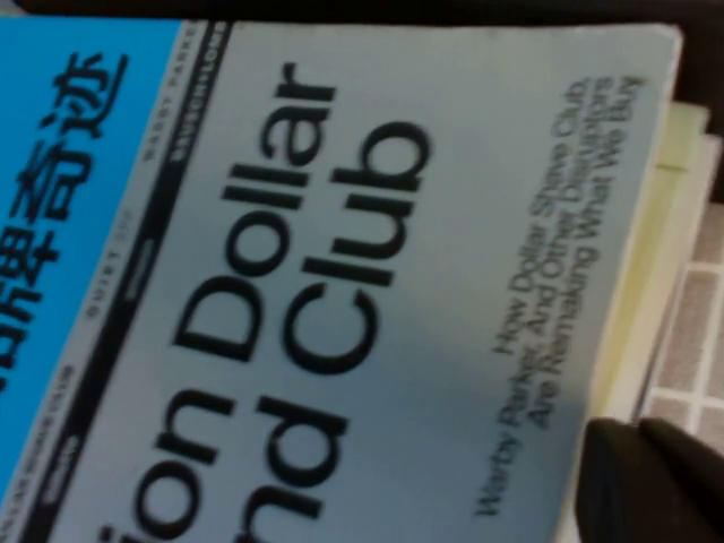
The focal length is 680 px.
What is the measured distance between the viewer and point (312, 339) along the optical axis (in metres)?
0.144

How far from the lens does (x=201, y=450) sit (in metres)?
0.146

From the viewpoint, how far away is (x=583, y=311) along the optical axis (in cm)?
13.1

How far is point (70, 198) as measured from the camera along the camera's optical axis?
0.176m

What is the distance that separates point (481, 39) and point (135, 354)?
0.105m

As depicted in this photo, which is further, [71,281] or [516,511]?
[71,281]

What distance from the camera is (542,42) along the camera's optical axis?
5.81 inches

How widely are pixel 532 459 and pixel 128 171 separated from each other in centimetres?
11.7

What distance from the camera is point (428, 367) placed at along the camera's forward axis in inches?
5.35

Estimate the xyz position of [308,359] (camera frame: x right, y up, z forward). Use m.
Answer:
(-0.011, -0.015, 0.144)

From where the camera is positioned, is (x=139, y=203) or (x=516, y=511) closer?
(x=516, y=511)

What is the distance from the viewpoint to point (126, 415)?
15.4 centimetres

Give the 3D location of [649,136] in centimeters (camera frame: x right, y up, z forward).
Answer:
(5.7, 2.9, 13.5)

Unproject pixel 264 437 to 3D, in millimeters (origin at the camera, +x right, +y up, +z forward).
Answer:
(-20, -31, 142)

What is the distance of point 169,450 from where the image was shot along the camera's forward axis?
14.8cm

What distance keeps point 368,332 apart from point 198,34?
0.093 meters

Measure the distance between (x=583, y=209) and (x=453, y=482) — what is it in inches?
2.31

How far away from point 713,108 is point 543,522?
103 mm

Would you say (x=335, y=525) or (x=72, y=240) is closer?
(x=335, y=525)

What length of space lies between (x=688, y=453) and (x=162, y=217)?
122mm

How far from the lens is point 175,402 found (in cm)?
15.1
